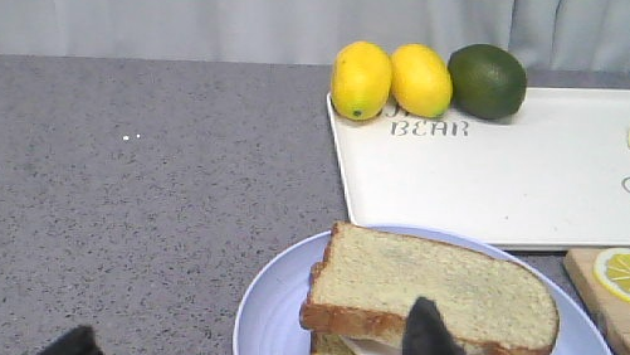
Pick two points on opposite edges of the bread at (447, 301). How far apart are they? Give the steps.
Actual size ~ 14.3 cm
Endpoints: (312, 271), (557, 327)
Size in the image = sqrt((557 - 312)**2 + (327 - 271)**2) = 251 px
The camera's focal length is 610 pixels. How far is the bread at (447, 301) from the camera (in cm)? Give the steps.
Depth = focal length * actual size / size in the image = 610 * 14.3 / 251 = 34.8 cm
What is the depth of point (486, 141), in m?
0.61
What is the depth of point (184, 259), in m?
0.47
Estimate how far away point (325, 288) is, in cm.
35.5
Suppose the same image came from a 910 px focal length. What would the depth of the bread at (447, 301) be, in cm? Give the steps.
Depth = focal length * actual size / size in the image = 910 * 14.3 / 251 = 51.8 cm
